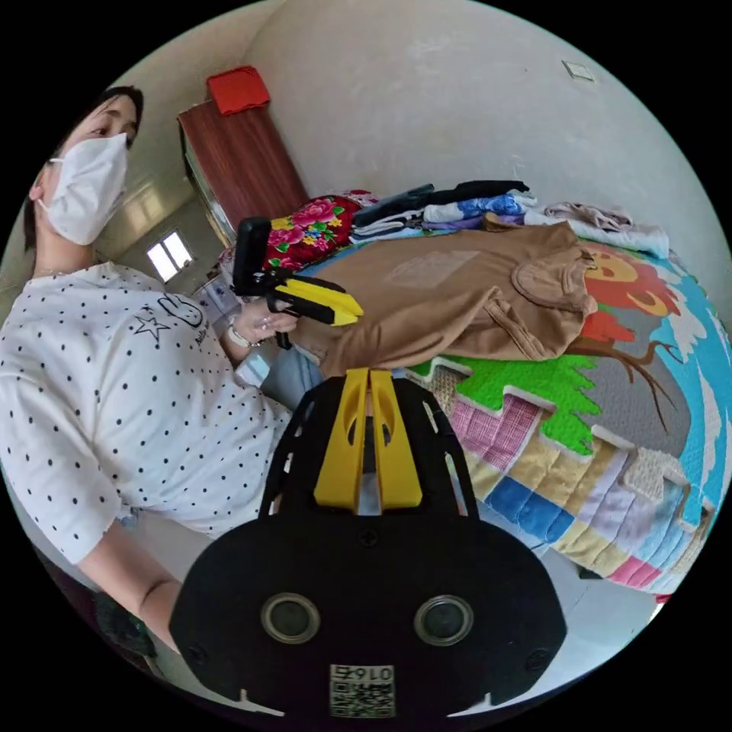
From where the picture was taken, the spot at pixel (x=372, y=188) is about 108.9 centimeters away.
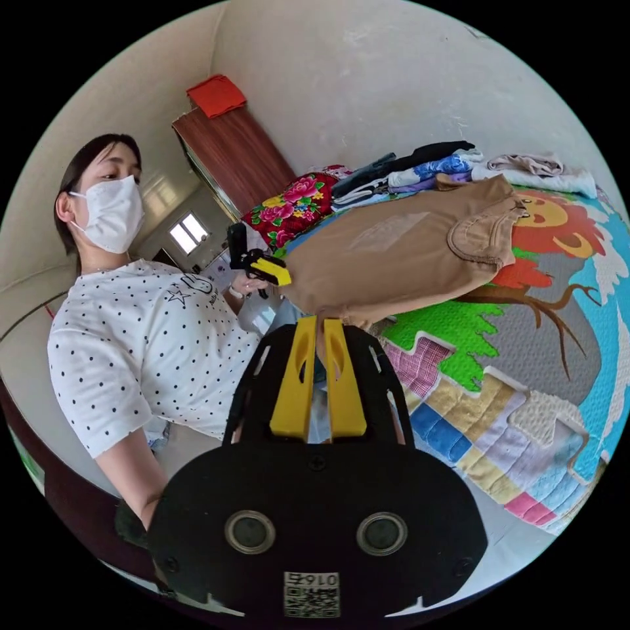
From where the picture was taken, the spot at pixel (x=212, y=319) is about 35.8 centimeters away.
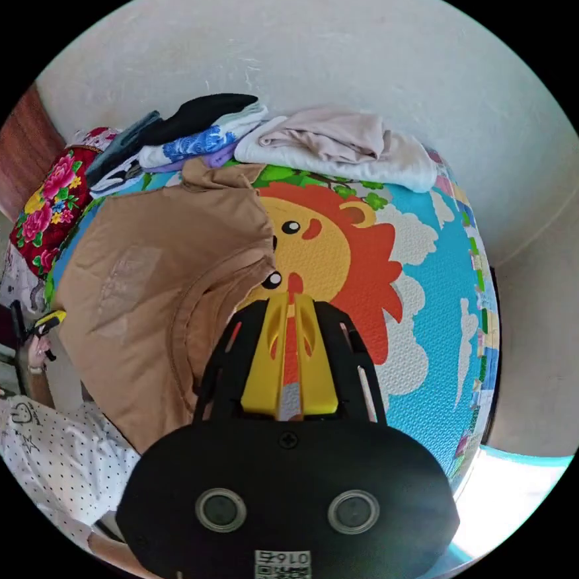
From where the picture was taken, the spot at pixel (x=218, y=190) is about 35.2 centimeters away.
